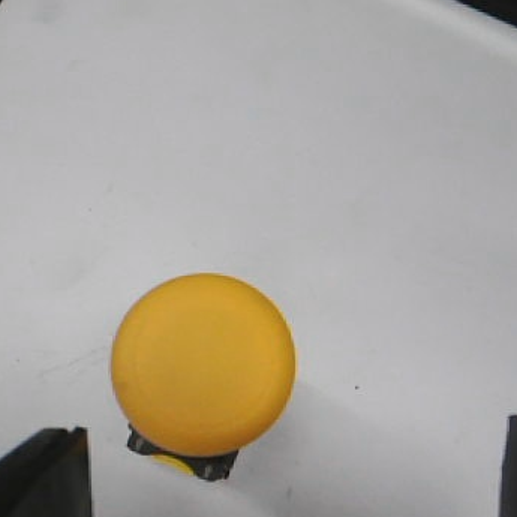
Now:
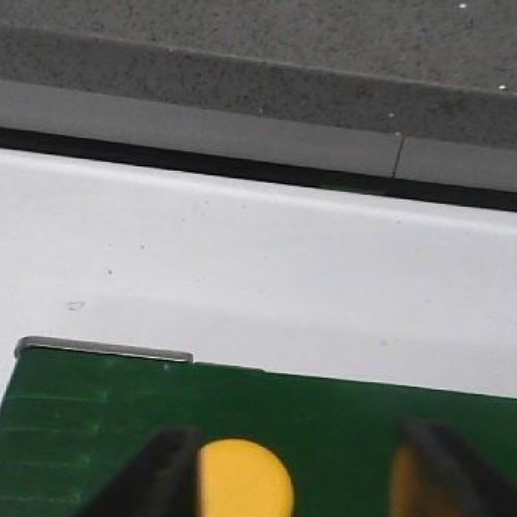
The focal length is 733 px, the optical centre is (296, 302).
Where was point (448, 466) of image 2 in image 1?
on the gripper
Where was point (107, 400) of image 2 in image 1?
out of view
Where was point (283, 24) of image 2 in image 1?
out of view
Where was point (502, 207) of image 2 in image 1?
out of view
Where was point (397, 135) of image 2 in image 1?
out of view
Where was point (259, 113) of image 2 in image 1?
out of view
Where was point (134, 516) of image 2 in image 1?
on the gripper
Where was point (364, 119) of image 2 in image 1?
out of view
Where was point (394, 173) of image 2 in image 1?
out of view
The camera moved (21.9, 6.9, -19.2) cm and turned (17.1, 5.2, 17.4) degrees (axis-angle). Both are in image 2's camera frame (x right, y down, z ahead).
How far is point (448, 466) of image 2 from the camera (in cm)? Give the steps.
In image 1: it moves with the camera, so can't triangulate
Depth ≈ 10.3 cm
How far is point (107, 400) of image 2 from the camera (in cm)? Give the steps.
In image 1: out of view, so can't triangulate
Depth ≈ 31.6 cm
